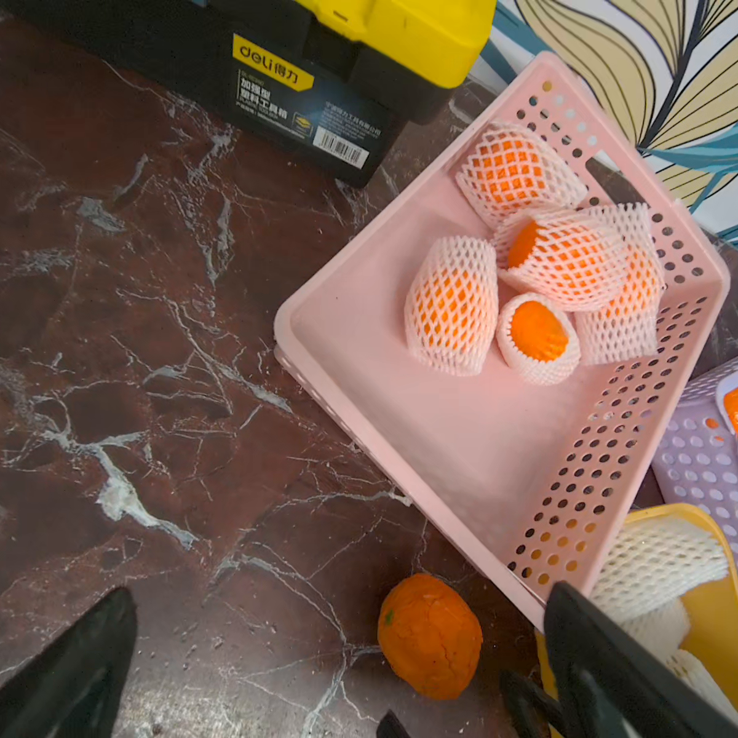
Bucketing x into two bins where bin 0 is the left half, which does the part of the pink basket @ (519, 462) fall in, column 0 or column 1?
column 1
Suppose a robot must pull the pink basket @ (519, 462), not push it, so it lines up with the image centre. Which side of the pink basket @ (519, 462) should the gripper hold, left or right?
left
